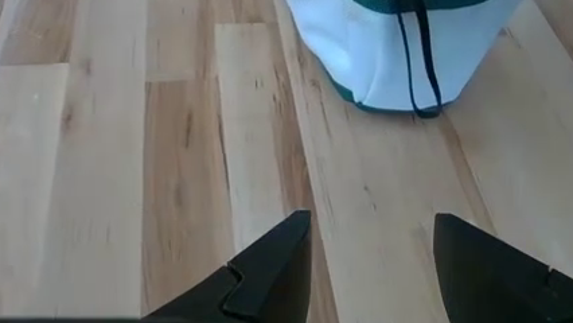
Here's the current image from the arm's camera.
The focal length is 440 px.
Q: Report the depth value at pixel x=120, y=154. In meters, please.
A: 0.254
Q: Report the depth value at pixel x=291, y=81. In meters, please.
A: 0.290
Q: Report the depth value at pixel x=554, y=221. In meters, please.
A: 0.240
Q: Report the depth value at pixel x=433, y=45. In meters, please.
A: 0.204
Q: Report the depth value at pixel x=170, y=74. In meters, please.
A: 0.288
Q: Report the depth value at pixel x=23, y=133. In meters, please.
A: 0.259
